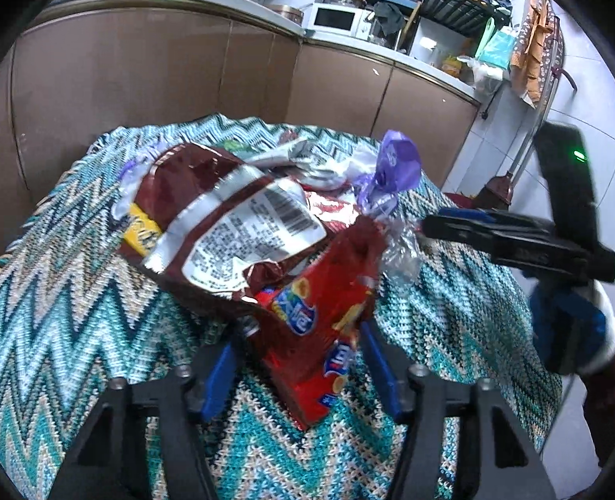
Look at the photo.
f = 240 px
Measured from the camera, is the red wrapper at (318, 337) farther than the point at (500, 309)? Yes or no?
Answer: No.
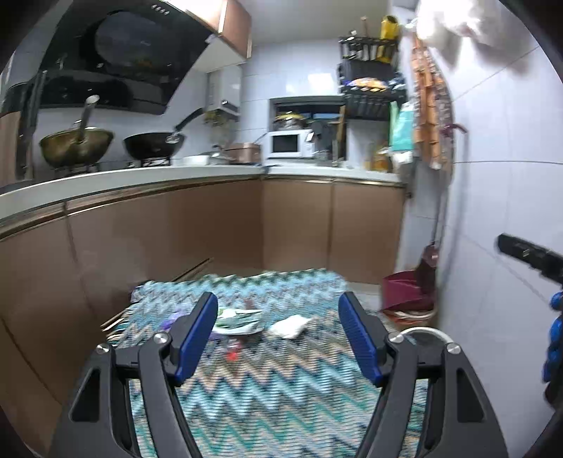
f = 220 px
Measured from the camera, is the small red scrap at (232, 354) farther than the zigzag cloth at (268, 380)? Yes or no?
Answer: Yes.
